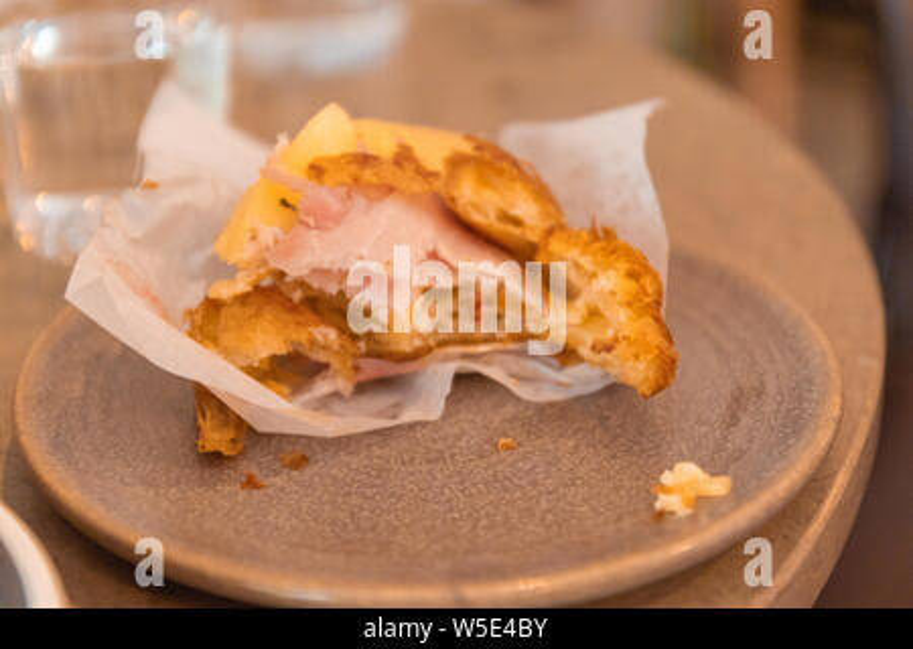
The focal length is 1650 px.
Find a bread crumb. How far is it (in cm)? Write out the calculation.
Pixel: (686, 487)
Opposite edges: (656, 497), (729, 477)
Size in pixels = √((729 − 656)² + (497 − 477)²) = 76 px
Real size ≈ 1.7 cm
Depth = focal length × real size / size in pixels = 1650 × 1.7 / 76 = 36.9 cm
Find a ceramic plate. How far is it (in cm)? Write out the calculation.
Pixel: (443, 469)
Opposite edges: (53, 493), (832, 433)
Size in pixels = √((832 − 53)² + (493 − 433)²) = 781 px
Real size ≈ 18.4 cm
Depth = focal length × real size / size in pixels = 1650 × 18.4 / 781 = 38.9 cm
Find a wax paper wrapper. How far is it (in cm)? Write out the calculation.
Pixel: (205, 195)
Opposite edges: (72, 280), (664, 240)
Size in pixels = √((664 − 72)² + (280 − 240)²) = 593 px
Real size ≈ 16.2 cm
Depth = focal length × real size / size in pixels = 1650 × 16.2 / 593 = 45.1 cm
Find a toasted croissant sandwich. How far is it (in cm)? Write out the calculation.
Pixel: (435, 222)
Opposite edges: (216, 250), (654, 270)
Size in pixels = √((654 − 216)² + (270 − 250)²) = 438 px
Real size ≈ 11.4 cm
Depth = focal length × real size / size in pixels = 1650 × 11.4 / 438 = 42.9 cm
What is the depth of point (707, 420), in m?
0.408
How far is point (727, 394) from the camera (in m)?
0.417
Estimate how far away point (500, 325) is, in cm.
43.8
